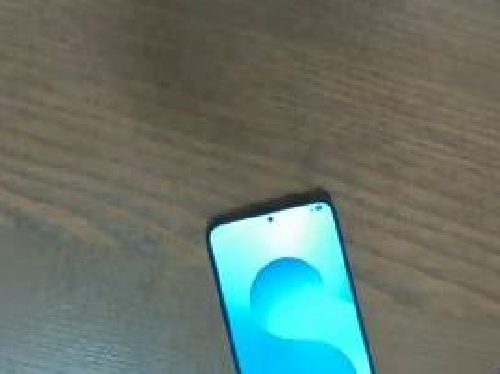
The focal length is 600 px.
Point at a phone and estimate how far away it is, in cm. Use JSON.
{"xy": [276, 252], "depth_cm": 33.5}
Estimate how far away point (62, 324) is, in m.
0.328
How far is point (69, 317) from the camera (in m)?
0.329
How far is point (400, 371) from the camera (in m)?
0.346
